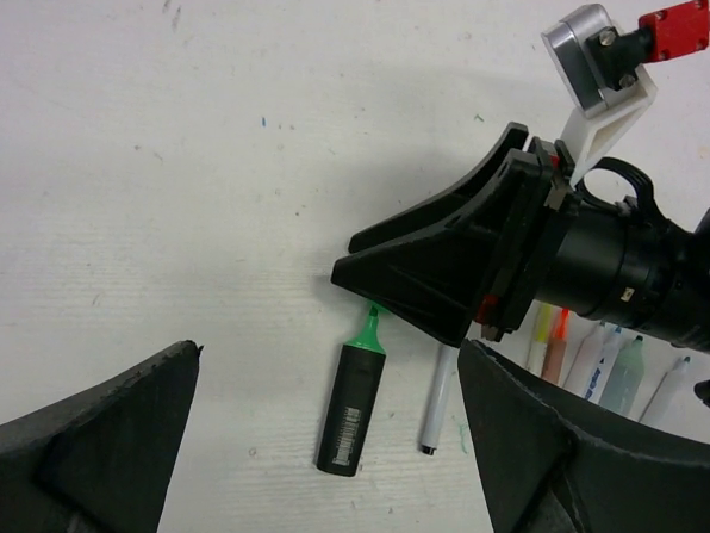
- point (626, 344) range from camera: 13.5 in
- distance from camera to point (483, 98): 13.9 in
- measured depth of point (230, 88): 11.8 in
- distance from camera to point (431, 167): 13.0 in
- distance from camera to point (89, 156): 10.6 in
